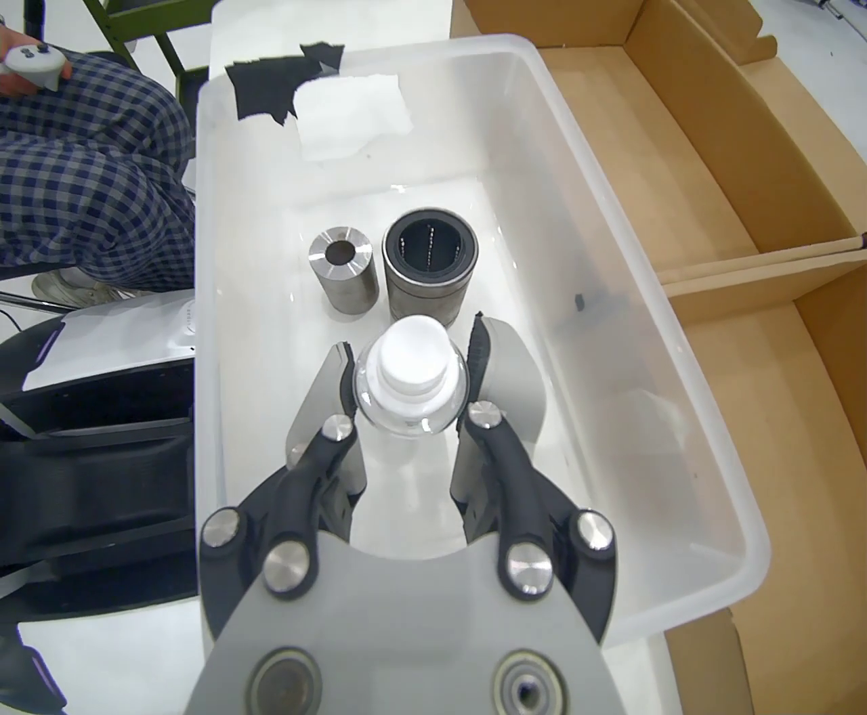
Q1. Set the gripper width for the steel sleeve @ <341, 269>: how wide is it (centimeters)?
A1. 3.5 cm

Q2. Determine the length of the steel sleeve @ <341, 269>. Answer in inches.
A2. 2.3 in

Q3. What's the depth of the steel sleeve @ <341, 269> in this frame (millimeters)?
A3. 192 mm

